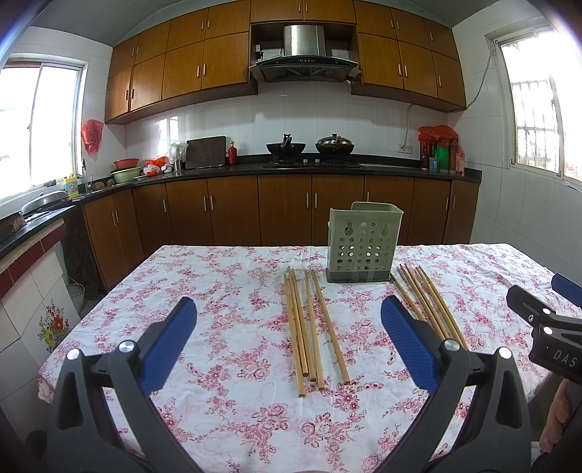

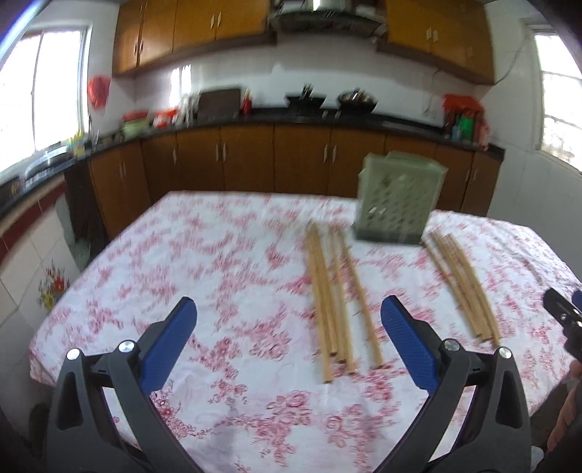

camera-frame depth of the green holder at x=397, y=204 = 0.3m
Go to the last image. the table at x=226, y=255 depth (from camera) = 0.3m
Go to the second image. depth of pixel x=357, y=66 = 1.5m
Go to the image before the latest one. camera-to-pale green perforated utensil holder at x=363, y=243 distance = 0.4m
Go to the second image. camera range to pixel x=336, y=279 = 0.3m
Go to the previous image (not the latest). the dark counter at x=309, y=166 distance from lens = 1.6m
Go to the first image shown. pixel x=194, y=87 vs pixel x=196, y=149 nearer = pixel x=194, y=87
